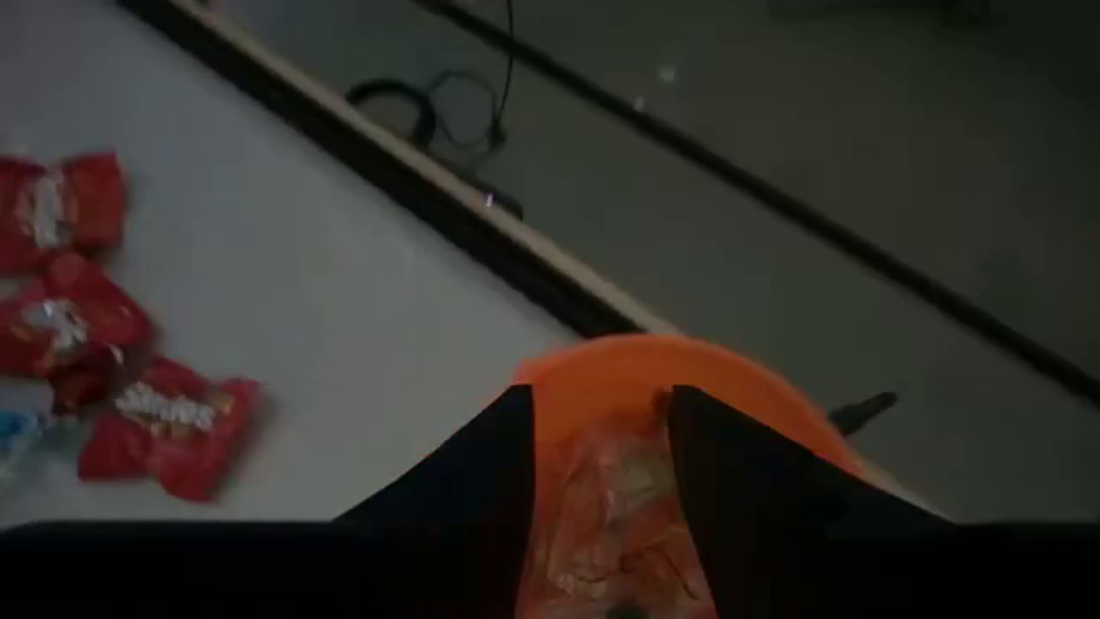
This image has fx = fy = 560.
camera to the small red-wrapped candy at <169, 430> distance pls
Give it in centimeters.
About 27.1 cm.
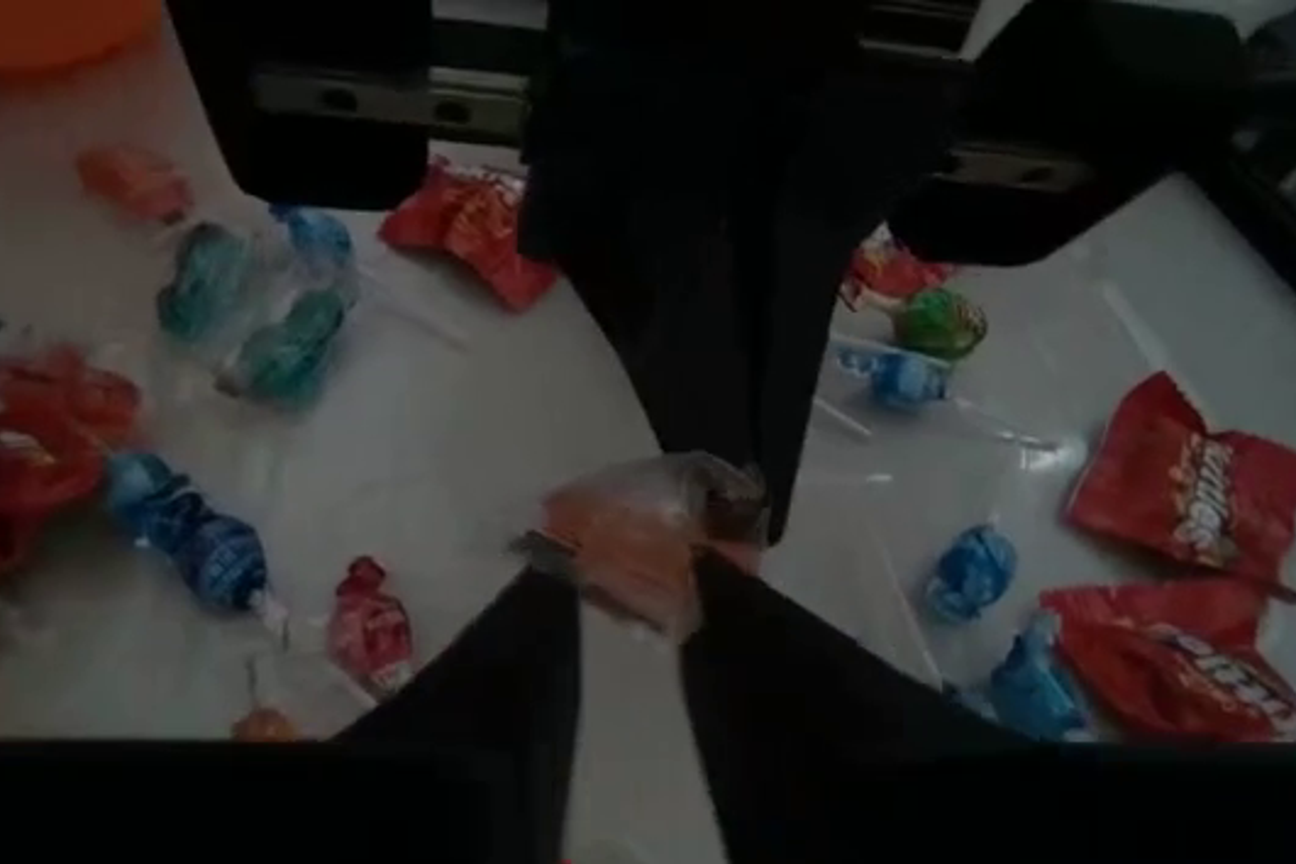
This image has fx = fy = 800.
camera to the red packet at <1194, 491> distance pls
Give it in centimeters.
About 27.4 cm.
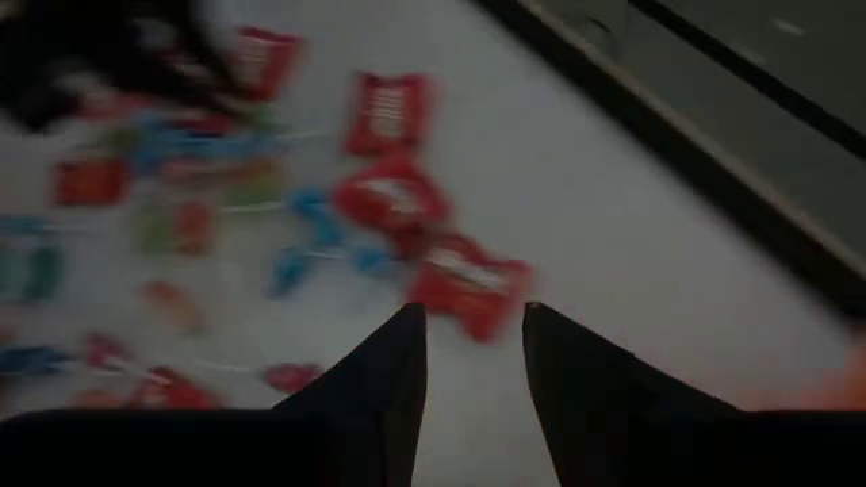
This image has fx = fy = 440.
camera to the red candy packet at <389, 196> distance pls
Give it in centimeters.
About 33.3 cm.
